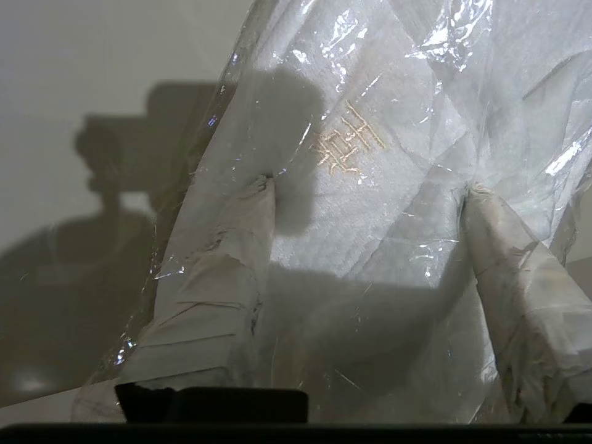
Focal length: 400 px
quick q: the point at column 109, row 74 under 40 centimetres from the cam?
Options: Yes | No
Yes
